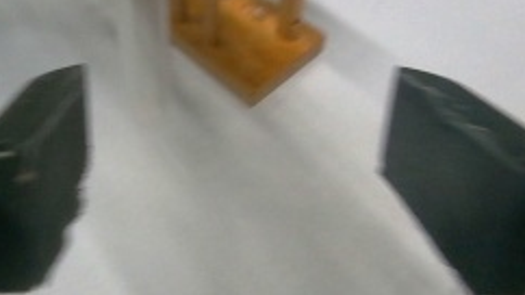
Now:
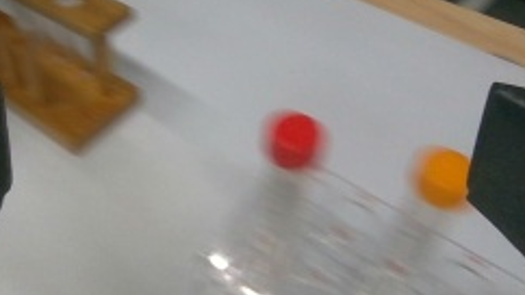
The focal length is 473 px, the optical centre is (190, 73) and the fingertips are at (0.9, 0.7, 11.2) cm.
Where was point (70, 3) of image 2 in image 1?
out of view
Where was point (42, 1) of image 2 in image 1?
out of view
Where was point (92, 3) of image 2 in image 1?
out of view
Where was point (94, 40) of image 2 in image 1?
out of view
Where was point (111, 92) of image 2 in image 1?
[289, 35]
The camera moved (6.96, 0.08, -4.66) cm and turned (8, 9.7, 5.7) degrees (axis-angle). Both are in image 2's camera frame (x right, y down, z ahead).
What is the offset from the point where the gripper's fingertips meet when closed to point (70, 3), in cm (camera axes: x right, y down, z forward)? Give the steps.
Match in image 1: out of view, so can't triangulate
Depth by eye ≈ 31.8 cm
Right of the camera = (x − centre x) × depth / focal length = (70 − 190) × 31.8 / 473 = -8.1 cm
Down from the camera = (y − centre y) × depth / focal length = (3 − 73) × 31.8 / 473 = -4.7 cm
From the fingertips = (right, down, depth) − fingertips = (-8.1, -4.7, 31.8) − (0.9, 0.7, 11.2) = (-9.0, -5.4, 20.6) cm
If I closed now, would that point be between the fingertips? no
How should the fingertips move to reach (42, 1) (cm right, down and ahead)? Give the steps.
Match in image 1: out of view, so can't triangulate
Depth by eye ≈ 31.1 cm
Right of the camera = (x − centre x) × depth / focal length = (42 − 190) × 31.1 / 473 = -9.7 cm
Down from the camera = (y − centre y) × depth / focal length = (1 − 73) × 31.1 / 473 = -4.7 cm
From the fingertips = (right, down, depth) − fingertips = (-9.7, -4.7, 31.1) − (0.9, 0.7, 11.2) = (-10.6, -5.4, 19.9) cm
If I closed now, would that point be between the fingertips? no
